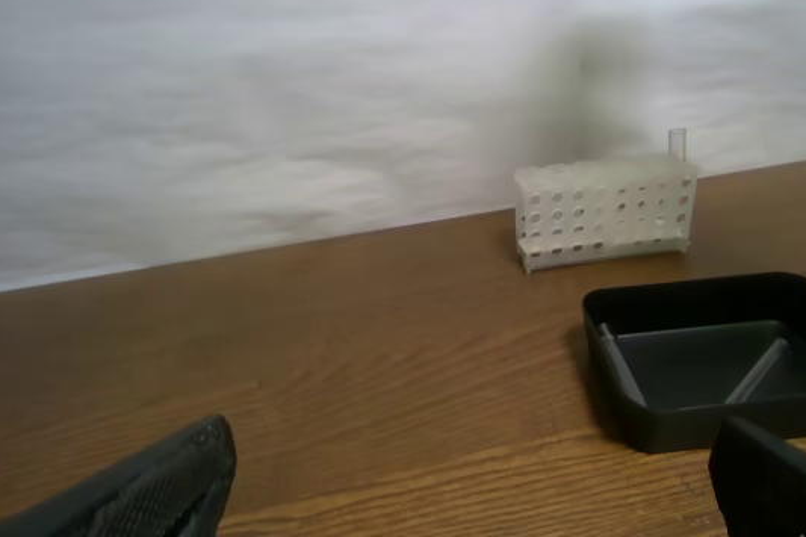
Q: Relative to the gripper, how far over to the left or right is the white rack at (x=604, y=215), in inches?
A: right 4.9 inches
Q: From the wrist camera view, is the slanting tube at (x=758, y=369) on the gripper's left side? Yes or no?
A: no
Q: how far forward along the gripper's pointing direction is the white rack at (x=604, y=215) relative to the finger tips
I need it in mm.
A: 396 millimetres
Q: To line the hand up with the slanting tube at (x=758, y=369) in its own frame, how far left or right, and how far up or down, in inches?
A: right 8.2 inches, then down 6.1 inches
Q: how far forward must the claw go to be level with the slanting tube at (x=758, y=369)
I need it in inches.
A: 8.9 inches
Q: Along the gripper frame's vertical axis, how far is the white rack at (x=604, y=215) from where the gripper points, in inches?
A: down 3.9 inches
